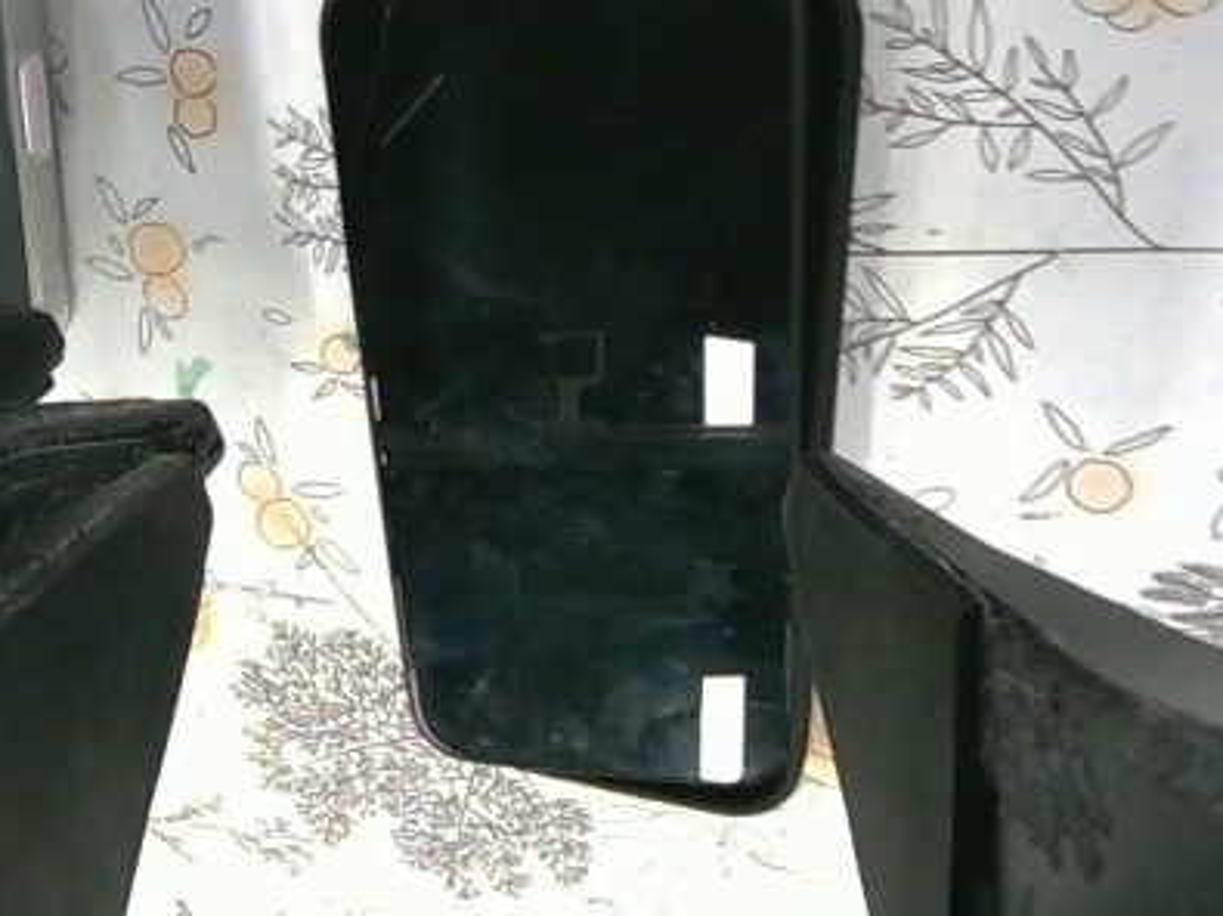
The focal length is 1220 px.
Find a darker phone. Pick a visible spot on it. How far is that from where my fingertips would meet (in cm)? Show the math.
Where the fingertips would meet: at (487, 493), depth ≈ 14.9 cm
Darker phone: at (596, 134), depth ≈ 18.3 cm
Forward = object depth − fingertip depth = 18.3 − 14.9 = 3.4 cm
Right of the fingertips ≈ 1.6 cm
Down from the fingertips ≈ -5.0 cm
Distance = √(forward² + right² + down²) = √(3.4² + 1.6² + (-5.0)²) = 6.3 cm
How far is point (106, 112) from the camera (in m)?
0.232
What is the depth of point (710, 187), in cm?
18.1
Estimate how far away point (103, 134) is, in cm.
23.4
